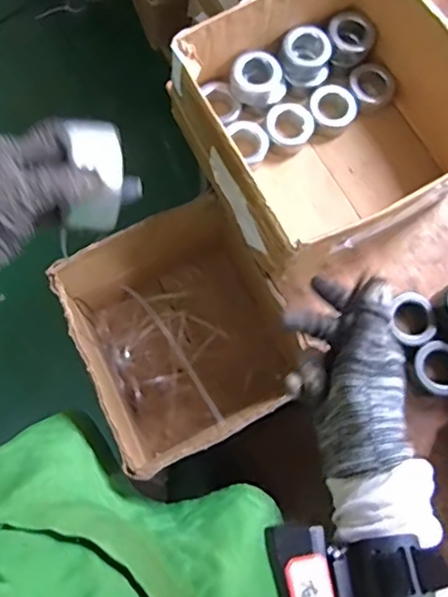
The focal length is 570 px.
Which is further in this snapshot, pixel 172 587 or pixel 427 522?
pixel 172 587

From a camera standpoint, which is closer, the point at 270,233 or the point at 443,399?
the point at 270,233

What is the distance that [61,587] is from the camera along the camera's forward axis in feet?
1.354

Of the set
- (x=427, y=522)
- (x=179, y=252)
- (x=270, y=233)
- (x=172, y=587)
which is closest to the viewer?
(x=427, y=522)

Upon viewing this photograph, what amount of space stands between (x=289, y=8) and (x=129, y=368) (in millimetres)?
660

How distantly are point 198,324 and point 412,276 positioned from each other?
416mm

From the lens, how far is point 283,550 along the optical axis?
14.18 inches

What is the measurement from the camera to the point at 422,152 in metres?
0.831

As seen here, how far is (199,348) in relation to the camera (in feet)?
3.518

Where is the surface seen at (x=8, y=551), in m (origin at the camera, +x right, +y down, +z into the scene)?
(-0.156, 0.180, 0.430)

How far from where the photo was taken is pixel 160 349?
1.055 metres

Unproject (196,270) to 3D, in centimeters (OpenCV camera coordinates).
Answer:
(-5.5, -5.7, 112.2)

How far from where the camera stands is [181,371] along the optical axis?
3.400 ft

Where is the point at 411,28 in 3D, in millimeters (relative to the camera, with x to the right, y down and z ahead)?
(254, -367, 753)

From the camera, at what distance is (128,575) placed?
0.449m

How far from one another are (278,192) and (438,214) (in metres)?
0.234

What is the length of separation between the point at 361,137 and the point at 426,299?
257mm

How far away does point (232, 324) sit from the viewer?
1.082 meters

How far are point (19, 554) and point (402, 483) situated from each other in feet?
0.887

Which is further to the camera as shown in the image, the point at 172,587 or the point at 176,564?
the point at 176,564

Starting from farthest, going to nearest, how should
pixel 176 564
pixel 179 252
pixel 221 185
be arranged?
1. pixel 179 252
2. pixel 221 185
3. pixel 176 564

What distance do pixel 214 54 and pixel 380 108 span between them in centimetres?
27.0

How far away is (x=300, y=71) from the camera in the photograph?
0.816 metres
